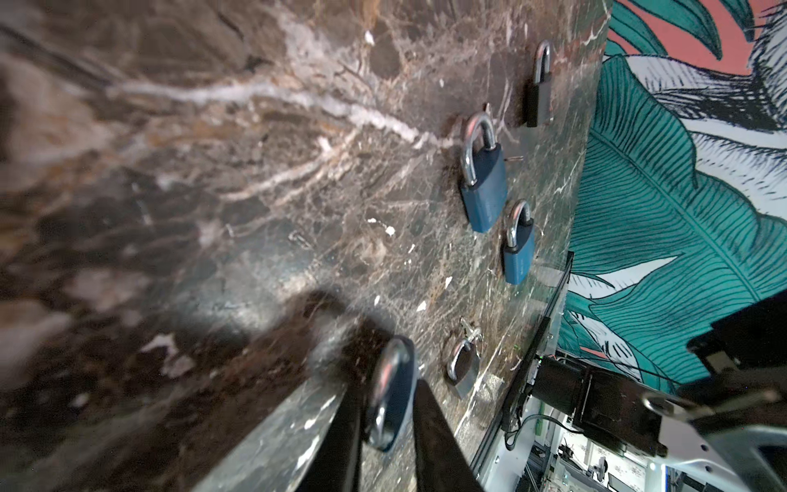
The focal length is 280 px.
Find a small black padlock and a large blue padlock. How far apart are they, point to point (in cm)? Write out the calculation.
Small black padlock: pixel (539, 89), depth ≈ 19.6 cm
Large blue padlock: pixel (485, 188), depth ≈ 15.0 cm
Difference across the image ≈ 9.2 cm
Depth difference = 19.6 - 15.0 = 4.6 cm
Total distance = √(difference across the image² + depth difference²) = √(9.2² + 4.6²) = 10.3 cm
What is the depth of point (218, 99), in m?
0.062
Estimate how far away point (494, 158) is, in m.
0.155
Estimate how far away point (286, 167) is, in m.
0.078
